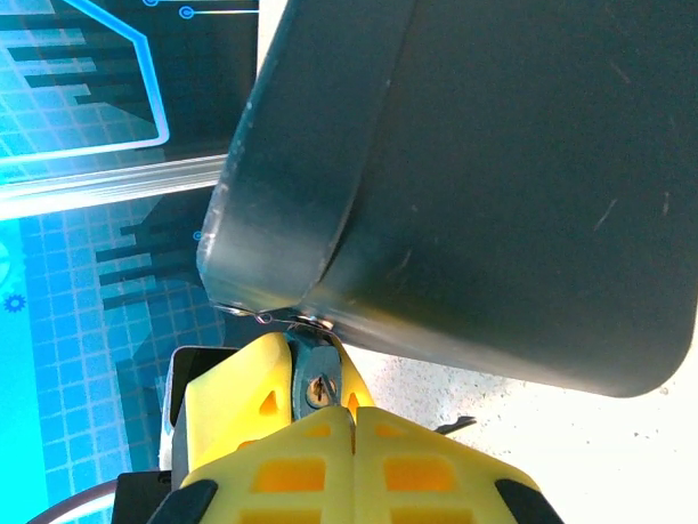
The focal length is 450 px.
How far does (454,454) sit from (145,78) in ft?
2.291

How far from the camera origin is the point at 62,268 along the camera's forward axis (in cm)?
73.3

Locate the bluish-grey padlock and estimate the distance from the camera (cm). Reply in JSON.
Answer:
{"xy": [315, 381], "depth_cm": 11.5}

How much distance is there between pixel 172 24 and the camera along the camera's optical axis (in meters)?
0.566

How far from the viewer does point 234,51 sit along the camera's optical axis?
24.95 inches

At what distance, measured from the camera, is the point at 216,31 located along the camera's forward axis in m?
0.595

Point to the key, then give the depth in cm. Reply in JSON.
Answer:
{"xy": [455, 424], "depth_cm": 28.2}

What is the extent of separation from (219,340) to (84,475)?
10.40 inches

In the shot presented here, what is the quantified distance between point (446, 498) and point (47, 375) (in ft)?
2.577

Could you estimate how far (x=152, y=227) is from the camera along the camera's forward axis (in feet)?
2.589

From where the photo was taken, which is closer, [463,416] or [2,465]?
[463,416]

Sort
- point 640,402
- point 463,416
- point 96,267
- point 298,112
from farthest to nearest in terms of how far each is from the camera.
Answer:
1. point 96,267
2. point 463,416
3. point 640,402
4. point 298,112

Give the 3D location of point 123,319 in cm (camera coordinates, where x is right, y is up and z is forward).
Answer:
(-36.8, -9.3, 72.3)

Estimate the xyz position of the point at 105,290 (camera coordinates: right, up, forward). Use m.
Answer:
(-0.404, -0.047, 0.734)

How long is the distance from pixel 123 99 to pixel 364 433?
715mm

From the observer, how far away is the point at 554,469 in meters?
0.200

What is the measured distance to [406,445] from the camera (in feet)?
0.240

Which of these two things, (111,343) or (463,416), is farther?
(111,343)

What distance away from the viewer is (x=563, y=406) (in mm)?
186
